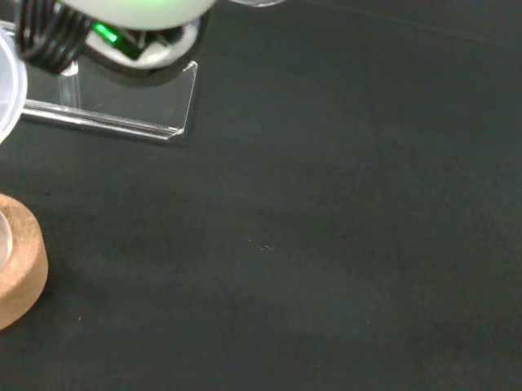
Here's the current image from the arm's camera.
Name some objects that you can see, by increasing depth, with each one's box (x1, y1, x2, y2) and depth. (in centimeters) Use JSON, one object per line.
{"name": "brown cork ring", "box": [0, 195, 48, 330], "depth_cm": 26.3}
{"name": "clear round container", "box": [0, 211, 13, 272], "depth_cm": 26.6}
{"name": "clear acrylic tray", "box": [22, 60, 198, 143], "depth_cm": 39.2}

